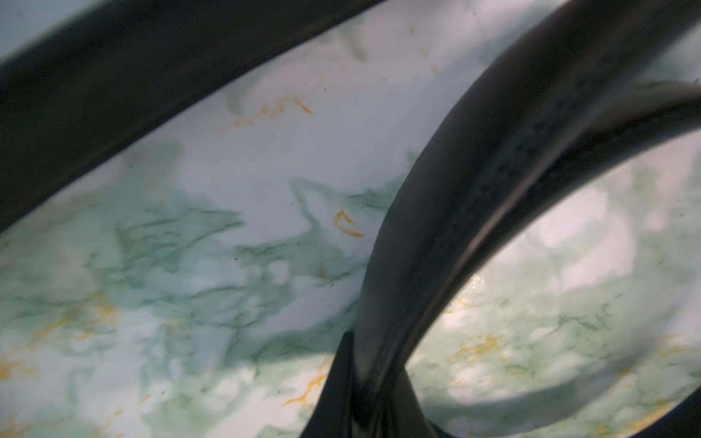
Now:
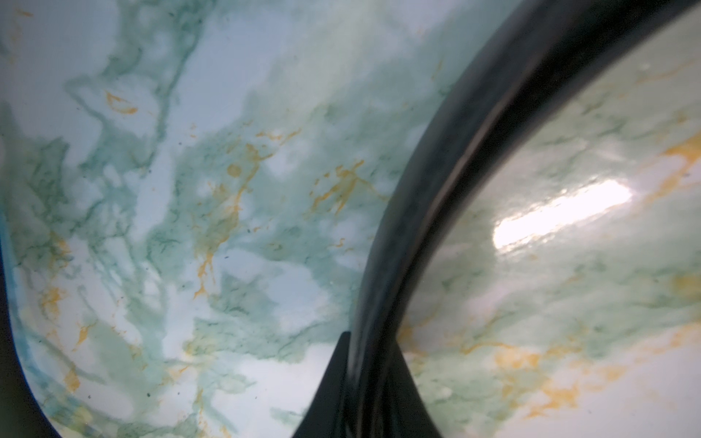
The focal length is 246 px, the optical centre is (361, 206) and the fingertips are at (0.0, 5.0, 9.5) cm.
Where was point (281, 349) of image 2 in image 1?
out of view
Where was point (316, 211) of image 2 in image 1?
[457, 357]
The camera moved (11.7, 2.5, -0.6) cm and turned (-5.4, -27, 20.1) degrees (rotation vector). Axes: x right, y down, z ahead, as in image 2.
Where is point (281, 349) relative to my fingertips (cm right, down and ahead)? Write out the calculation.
In image 1: out of view, so can't triangulate
Estimated depth ≈ 10.9 cm
Right of the camera ≈ -3.6 cm
Down from the camera ≈ 6.0 cm
Offset = (right, down, depth) - fingertips = (-3.6, 6.0, 10.9) - (0.0, 5.0, 9.5) = (-3.6, 1.0, 1.4) cm
Between the fingers? maybe
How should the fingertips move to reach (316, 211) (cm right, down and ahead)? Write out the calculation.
In image 1: (457, 357)
Lens distortion: small
With the camera's turn undone = (457, 357) rotated by (5.4, 27, -20.1) degrees = (695, 304)
Shift in x = 695 - 316 = 379 px
Pixels from centre = 695 - 361 = 334 px
Depth = (focal length · move right - pixels from centre · move ahead) / shift = (246 · 11.7 - 334 · (-0.6)) / 379 = (2878.2 - (-200.4)) / 379 = 3078.6 / 379 = 8.1 cm
Right of the camera = (x - centre x) · depth / focal length = (316 - 361) · 8.1 / 246 = -1.5 cm
Down from the camera = (y - centre y) · depth / focal length = (211 - 206) · 8.1 / 246 = 0.2 cm
Offset = (right, down, depth) - fingertips = (-1.5, 0.2, 8.1) - (0.0, 5.0, 9.5) = (-1.5, -4.8, -1.4) cm
Between the fingers? no
